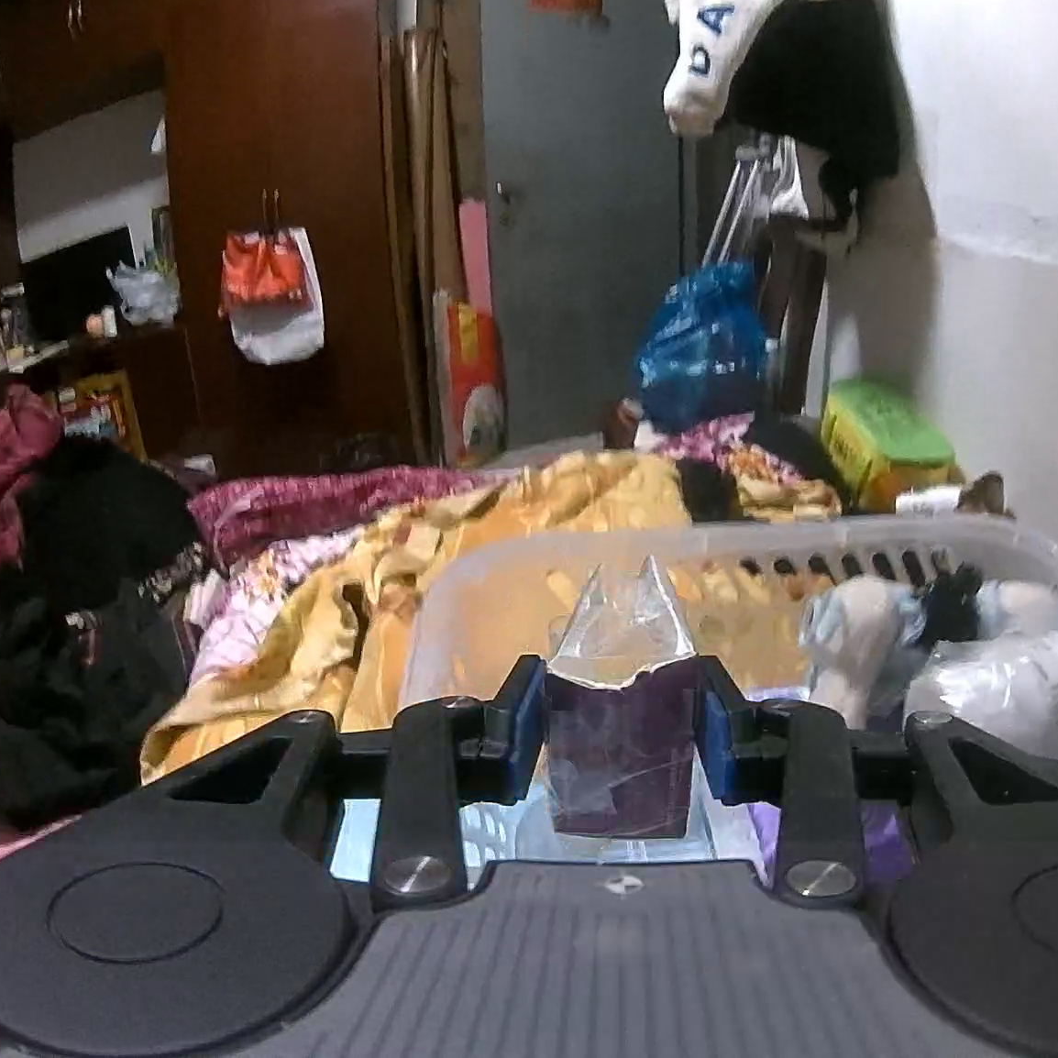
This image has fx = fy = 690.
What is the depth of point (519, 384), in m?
2.534
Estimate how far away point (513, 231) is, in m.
2.302
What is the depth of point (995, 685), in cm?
14.5
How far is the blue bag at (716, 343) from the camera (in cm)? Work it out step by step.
Actual size ≈ 29.8 cm
Opposite edges: (636, 359), (765, 334)
Apparent size = √((765 - 636)² + (359 - 334)²) = 131 px
Depth = focal length × actual size / apparent size = 690 × 29.8 / 131 = 157.0 cm
